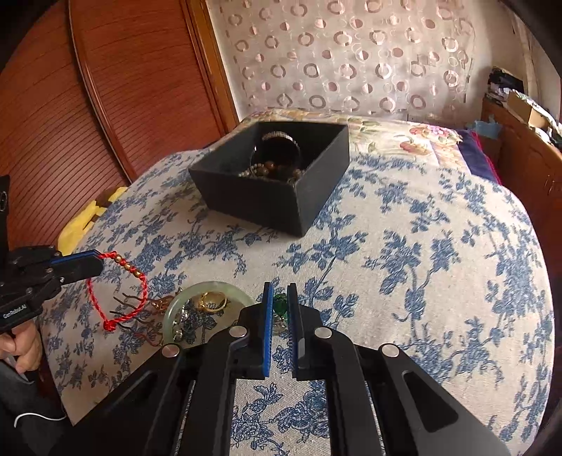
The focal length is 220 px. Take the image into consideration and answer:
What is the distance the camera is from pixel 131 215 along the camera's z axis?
284 mm

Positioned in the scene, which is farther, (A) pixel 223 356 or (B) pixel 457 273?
(B) pixel 457 273

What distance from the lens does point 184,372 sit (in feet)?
0.203

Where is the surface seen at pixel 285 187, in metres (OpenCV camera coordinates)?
(0.003, -0.034, 0.148)

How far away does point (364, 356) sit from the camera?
2.72 inches

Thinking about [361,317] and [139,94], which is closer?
[361,317]

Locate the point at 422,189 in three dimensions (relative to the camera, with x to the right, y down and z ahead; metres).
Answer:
(0.155, -0.052, 0.196)

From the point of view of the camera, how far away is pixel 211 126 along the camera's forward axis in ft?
3.814

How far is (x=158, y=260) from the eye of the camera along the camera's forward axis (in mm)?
203

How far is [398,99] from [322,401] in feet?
6.774

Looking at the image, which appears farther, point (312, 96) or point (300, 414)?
point (312, 96)

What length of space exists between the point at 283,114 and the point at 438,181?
1243 millimetres

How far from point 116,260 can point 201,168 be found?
0.127 m

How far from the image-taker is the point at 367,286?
14.2 cm

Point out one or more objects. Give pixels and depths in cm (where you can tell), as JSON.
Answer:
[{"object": "green pendant", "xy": [281, 303]}, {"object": "wooden wardrobe", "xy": [105, 87]}, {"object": "black open box", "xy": [266, 200], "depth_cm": 16.9}, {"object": "red cord bracelet", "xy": [119, 291]}, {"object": "brown hair comb", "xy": [160, 304], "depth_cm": 16.5}, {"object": "pale green jade bangle", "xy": [207, 309]}]

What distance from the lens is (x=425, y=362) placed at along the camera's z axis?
3.75 inches

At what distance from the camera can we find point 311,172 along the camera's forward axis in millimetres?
158

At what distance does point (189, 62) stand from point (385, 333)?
4.549 ft
